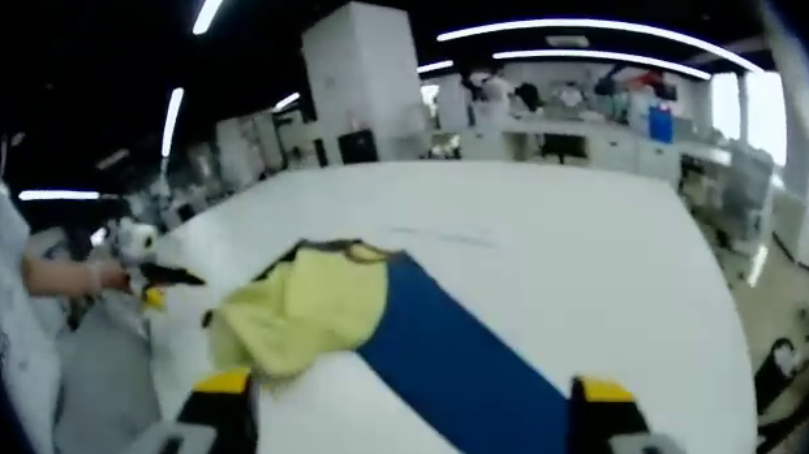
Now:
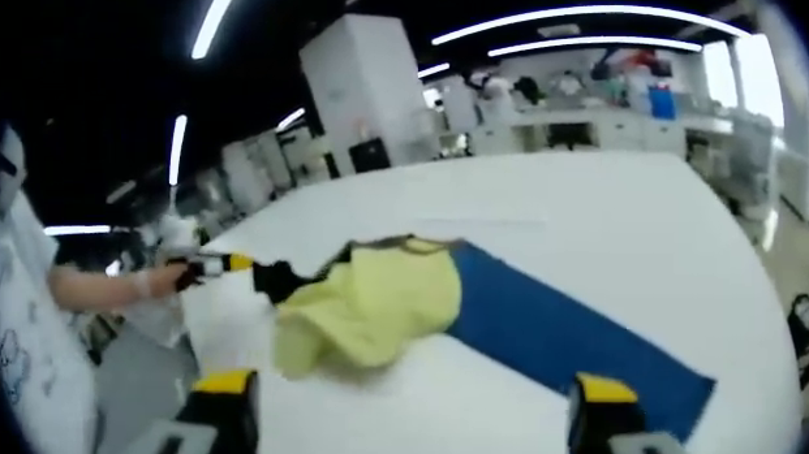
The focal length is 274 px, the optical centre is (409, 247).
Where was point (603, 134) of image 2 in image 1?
[596, 150]
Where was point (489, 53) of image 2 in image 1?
[493, 56]
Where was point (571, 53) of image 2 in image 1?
[577, 65]
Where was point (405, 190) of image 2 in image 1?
[374, 189]
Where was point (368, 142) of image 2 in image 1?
[357, 133]
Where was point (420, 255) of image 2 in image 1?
[359, 264]
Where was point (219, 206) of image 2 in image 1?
[209, 181]
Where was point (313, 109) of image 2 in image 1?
[308, 95]
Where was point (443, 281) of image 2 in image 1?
[370, 296]
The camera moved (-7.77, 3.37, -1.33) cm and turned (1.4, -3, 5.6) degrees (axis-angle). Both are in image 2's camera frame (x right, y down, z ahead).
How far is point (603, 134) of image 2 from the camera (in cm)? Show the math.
Match in image 1: (596, 150)
Lens distortion: too large to triangulate
Depth ≈ 164.7 cm
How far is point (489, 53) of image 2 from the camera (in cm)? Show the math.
Match in image 1: (493, 56)
Lens distortion: too large to triangulate
Depth ≈ 501.8 cm
